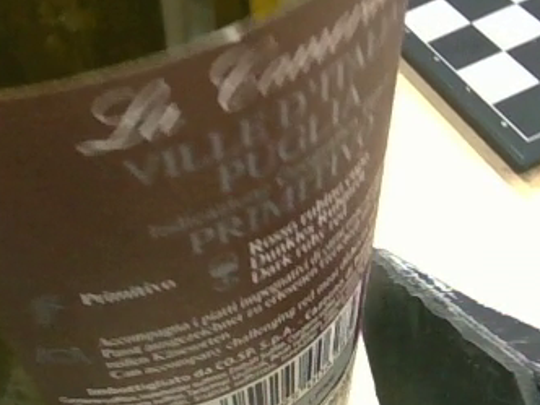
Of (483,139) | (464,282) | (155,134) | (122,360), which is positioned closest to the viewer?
(155,134)

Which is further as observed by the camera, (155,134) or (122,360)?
(122,360)

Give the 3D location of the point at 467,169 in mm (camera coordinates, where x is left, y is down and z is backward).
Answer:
(-119, -20, -455)

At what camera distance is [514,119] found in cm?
44.9

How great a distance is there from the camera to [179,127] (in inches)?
2.45

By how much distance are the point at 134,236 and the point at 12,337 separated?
23 mm

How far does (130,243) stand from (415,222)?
0.38m

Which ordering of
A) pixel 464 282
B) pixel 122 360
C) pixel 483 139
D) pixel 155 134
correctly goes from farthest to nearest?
pixel 483 139 > pixel 464 282 > pixel 122 360 > pixel 155 134

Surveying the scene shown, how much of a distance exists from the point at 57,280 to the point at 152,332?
0.01 m

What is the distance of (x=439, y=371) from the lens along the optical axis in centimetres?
11.1

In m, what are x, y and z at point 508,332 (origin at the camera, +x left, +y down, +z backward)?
(-0.032, 0.018, -0.104)

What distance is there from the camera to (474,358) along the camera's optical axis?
0.10m

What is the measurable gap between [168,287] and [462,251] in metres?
0.36

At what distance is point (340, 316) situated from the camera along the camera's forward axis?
0.337 feet

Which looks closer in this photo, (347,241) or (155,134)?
(155,134)

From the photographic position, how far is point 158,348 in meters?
0.08

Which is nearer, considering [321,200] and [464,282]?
[321,200]

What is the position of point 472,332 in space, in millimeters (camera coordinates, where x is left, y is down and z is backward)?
(-27, 18, -102)

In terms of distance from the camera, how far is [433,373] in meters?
0.11

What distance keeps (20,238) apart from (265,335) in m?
0.04

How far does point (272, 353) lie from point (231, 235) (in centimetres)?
2.5

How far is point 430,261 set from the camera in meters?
0.42

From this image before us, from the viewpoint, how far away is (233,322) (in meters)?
0.09
